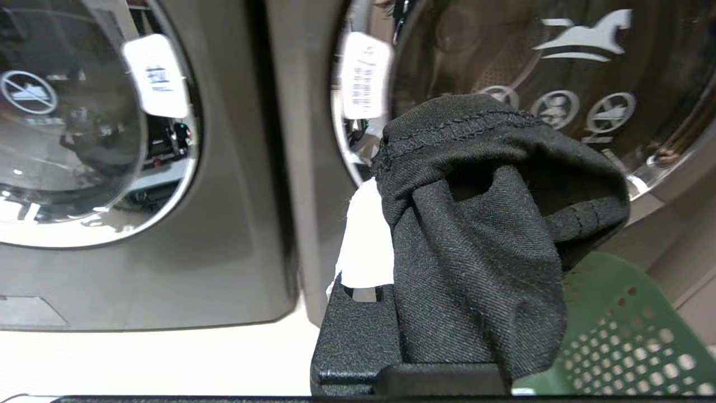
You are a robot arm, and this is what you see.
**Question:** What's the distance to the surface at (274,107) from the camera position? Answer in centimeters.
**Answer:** Approx. 50.1 centimeters

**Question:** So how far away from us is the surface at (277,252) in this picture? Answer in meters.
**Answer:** Approx. 0.670 meters

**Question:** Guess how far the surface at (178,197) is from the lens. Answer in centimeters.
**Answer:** Approx. 53.6 centimeters

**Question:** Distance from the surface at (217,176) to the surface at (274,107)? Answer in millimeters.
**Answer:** Approx. 129 millimeters

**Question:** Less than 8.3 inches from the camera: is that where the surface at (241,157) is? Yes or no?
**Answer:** No

